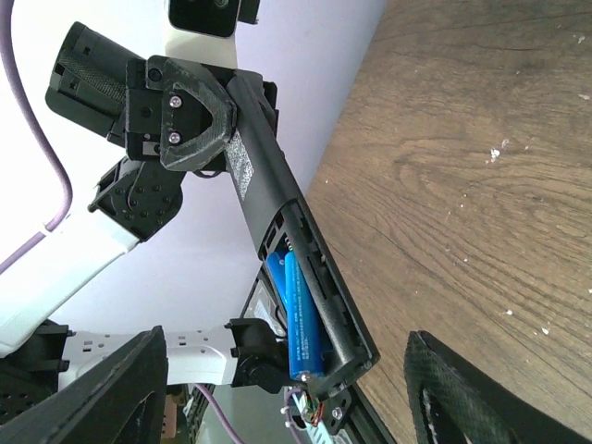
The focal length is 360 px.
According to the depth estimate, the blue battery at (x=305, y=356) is eleven centimetres from the camera.
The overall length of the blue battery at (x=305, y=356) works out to four centimetres.
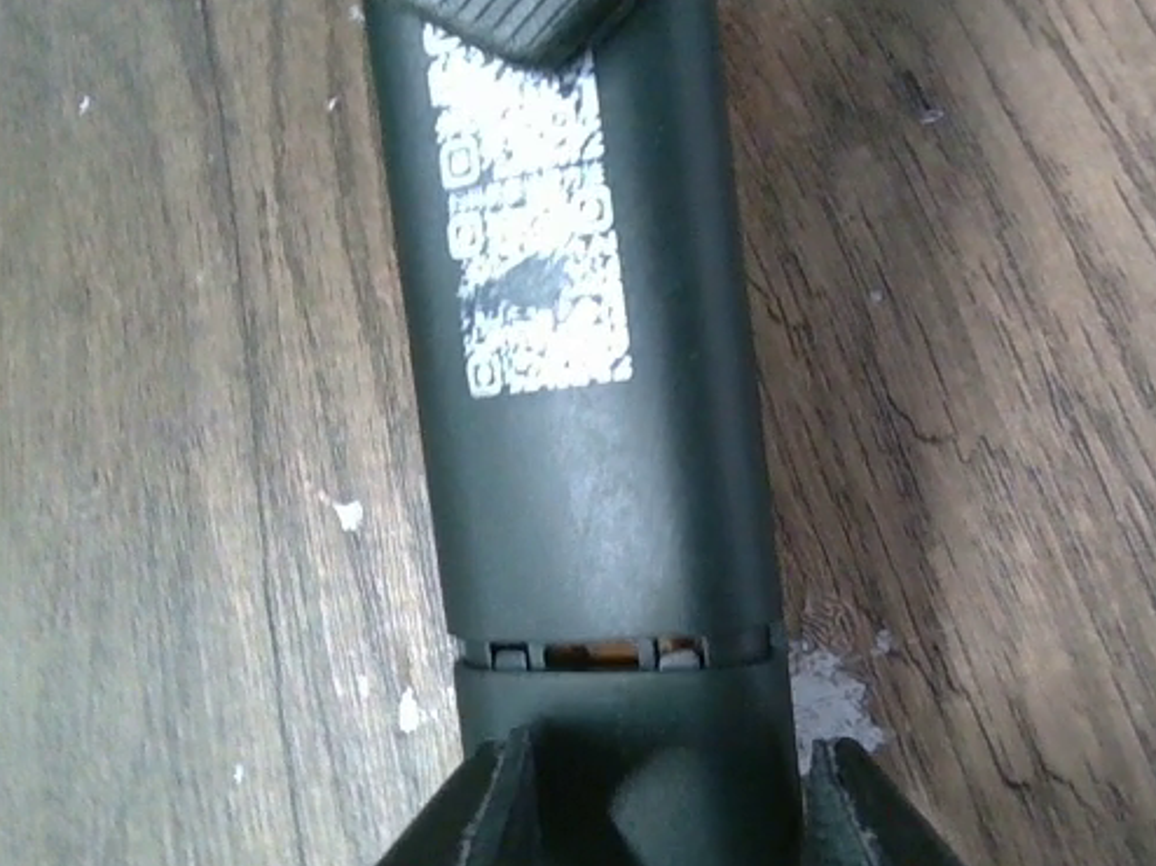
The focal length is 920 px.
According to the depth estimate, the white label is nine centimetres from the camera.
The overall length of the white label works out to three centimetres.
